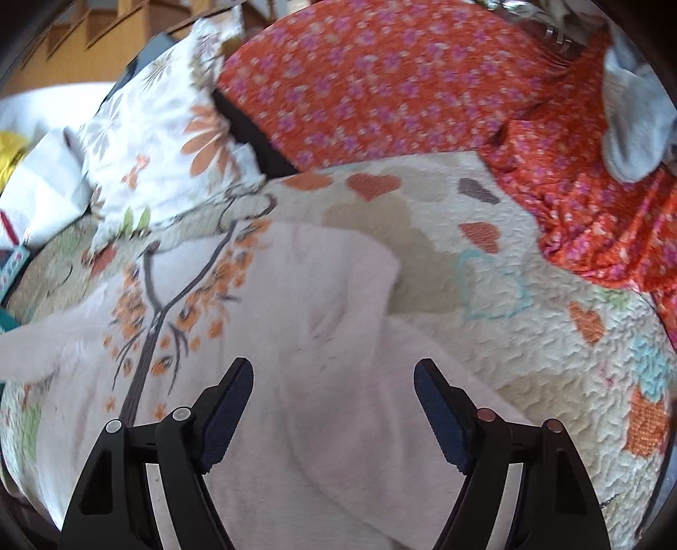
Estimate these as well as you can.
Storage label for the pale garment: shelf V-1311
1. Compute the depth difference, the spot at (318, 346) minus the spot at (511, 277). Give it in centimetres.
-3.5 cm
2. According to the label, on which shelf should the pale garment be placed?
Shelf V-1311
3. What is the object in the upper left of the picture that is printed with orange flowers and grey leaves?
A white floral pillow
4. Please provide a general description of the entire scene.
A pale garment with a printed or embroidered design of a dark branch and orange blossoms is spread over a quilted bed cover decorated with hearts. A floral pillow and red flowered fabric lie behind it, and wooden structures are visible at the upper left. Two dark gripper fingers extend into the view from the bottom.
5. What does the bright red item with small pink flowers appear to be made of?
Fabric
